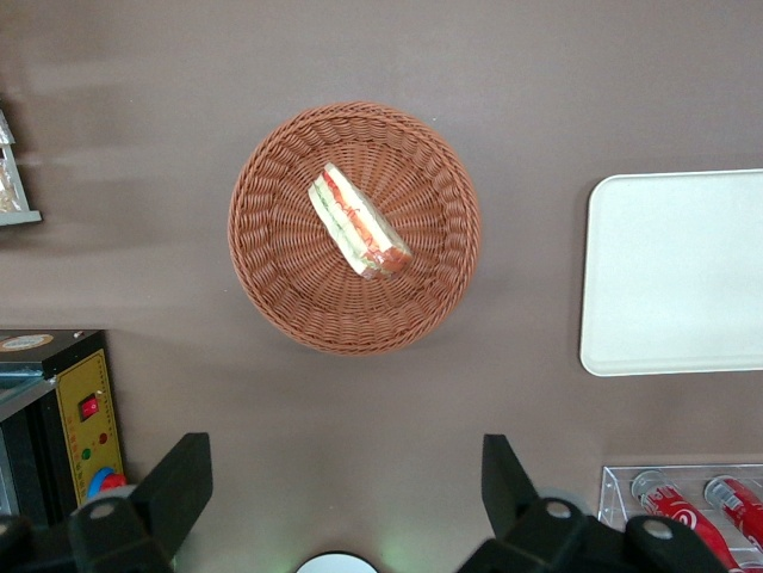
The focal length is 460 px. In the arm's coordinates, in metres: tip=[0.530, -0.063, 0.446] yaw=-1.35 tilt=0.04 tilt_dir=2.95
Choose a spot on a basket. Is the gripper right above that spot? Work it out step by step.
Basket: at (295, 275)
Where the gripper would land: (379, 263)
Gap right in the picture ≈ -0.106 m
Gap up in the picture ≈ -0.012 m
Picture right, in the arm's axes = (cos(yaw), sin(yaw)) = (cos(-1.35), sin(-1.35)) = (0.219, -0.976)
Picture up, in the arm's axes = (-sin(yaw), cos(yaw)) = (0.976, 0.219)
Move = gap right × picture right + gap up × picture up = -0.106 × (0.219, -0.976) + (-0.012) × (0.976, 0.219) = (-0.035, 0.101) m
Goal = tip + move = (0.530, -0.063) + (-0.035, 0.101) = (0.495, 0.038) m
Distance to move = √((-0.035)² + 0.101²) = 0.107 m
Lined up (within 0.02 m)? 0.107 ≥ 0.02, so no
